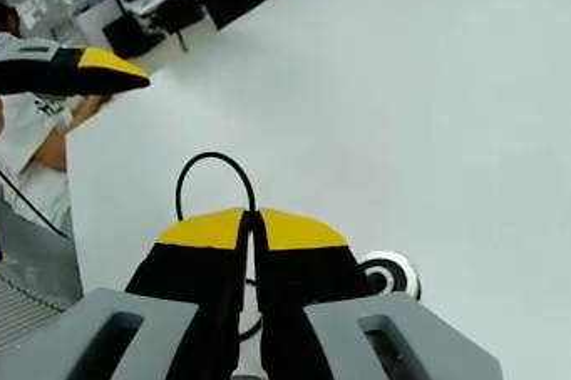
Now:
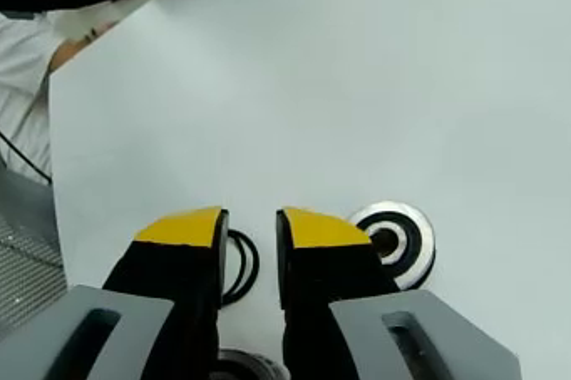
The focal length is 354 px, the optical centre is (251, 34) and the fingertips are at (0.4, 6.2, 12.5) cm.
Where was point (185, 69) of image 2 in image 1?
[199, 137]
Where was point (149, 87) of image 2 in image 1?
[166, 154]
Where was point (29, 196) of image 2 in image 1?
[52, 251]
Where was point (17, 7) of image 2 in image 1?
[49, 90]
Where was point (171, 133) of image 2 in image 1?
[188, 197]
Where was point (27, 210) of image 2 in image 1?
[51, 263]
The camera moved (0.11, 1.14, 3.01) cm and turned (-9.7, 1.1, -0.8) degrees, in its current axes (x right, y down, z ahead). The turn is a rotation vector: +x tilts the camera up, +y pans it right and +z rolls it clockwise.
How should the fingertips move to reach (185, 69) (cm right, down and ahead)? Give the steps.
In image 1: (199, 137)
Lens distortion: small
Without the rotation = (199, 137) rotated by (9.7, -1.1, 0.8) degrees = (193, 74)
Parallax in x = 193 − 185 = 8 px, too small to triangulate
Depth by eye ≈ 33.4 cm
Right of the camera ≈ -6.4 cm
Down from the camera ≈ 3.4 cm
Offset = (right, down, depth) − fingertips = (-6.4, 3.4, 33.4) − (0.4, 6.2, 12.5) = (-6.8, -2.8, 20.9) cm
Would closing now pinch that exact spot? no
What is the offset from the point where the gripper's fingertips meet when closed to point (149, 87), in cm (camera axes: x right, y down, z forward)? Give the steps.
In image 1: (166, 154)
Lens distortion: too large to triangulate
Depth by eye ≈ 33.3 cm
Right of the camera ≈ -10.0 cm
Down from the camera ≈ 5.2 cm
Offset = (right, down, depth) − fingertips = (-10.0, 5.2, 33.3) − (0.4, 6.2, 12.5) = (-10.4, -1.0, 20.8) cm
Would closing now pinch that exact spot? no
